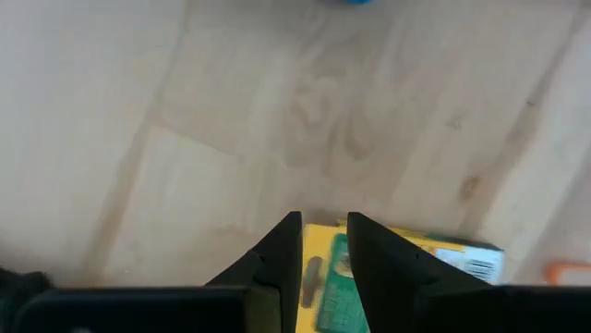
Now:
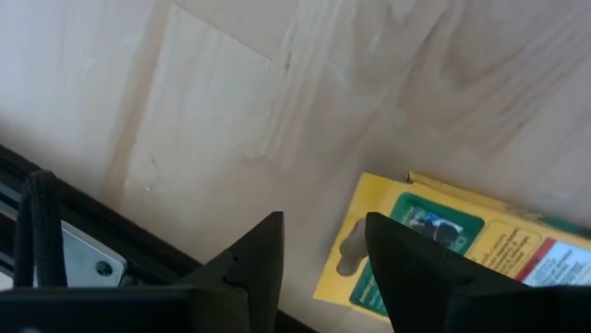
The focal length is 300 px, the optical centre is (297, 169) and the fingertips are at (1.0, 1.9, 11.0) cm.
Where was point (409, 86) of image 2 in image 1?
[326, 161]
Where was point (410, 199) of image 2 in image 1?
[340, 237]
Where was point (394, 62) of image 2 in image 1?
[314, 147]
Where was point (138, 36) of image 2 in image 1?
[124, 146]
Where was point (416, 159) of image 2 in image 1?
[340, 208]
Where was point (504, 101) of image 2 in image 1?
[385, 164]
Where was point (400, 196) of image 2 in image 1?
[334, 237]
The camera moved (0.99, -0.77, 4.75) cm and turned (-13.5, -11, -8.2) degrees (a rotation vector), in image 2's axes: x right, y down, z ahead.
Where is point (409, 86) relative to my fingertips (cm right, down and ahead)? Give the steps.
Same point in image 1: (326, 161)
Lens distortion: small
Corrected for the turn = (326, 161) rotated by (13.5, 11, 8.2) degrees = (394, 96)
Disparity in x = 394 - 409 = -15 px
Pixels from centre = 394 - 297 = 97 px
Depth = (focal length × move right - pixels from centre × move ahead) / disparity = (300 × 0.99 - 97 × 4.75) / (-15) = (297 - 460.75) / (-15) = -163.75 / (-15) = 10.9 cm
Right of the camera = (x - centre x) × depth / focal length = (409 - 297) × 10.9 / 300 = 4.1 cm
Down from the camera = (y - centre y) × depth / focal length = (86 - 169) × 10.9 / 300 = -3.0 cm
Offset = (right, down, depth) - fingertips = (4.1, -3.0, 10.9) - (1.0, 1.9, 11.0) = (3.1, -4.9, -0.1) cm
Would closing now pinch that exact spot? no
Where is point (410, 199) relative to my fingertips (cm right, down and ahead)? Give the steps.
Same point in image 1: (340, 237)
Lens distortion: small
Corrected for the turn = (340, 237) rotated by (13.5, 11, 8.2) degrees = (394, 176)
Disparity in y = 176 - 199 = -23 px
Pixels from centre = 176 - 169 = 7 px
Depth = (focal length × move down - pixels from centre × move ahead) / disparity = (300 × (-0.77) - 7 × 4.75) / (-23) = (-231 - 33.25) / (-23) = -264.25 / (-23) = 11.5 cm
Right of the camera = (x - centre x) × depth / focal length = (410 - 297) × 11.5 / 300 = 4.3 cm
Down from the camera = (y - centre y) × depth / focal length = (199 - 169) × 11.5 / 300 = 1.1 cm
Offset = (right, down, depth) - fingertips = (4.3, 1.1, 11.5) - (1.0, 1.9, 11.0) = (3.3, -0.8, 0.5) cm
Would closing now pinch that exact spot? maybe
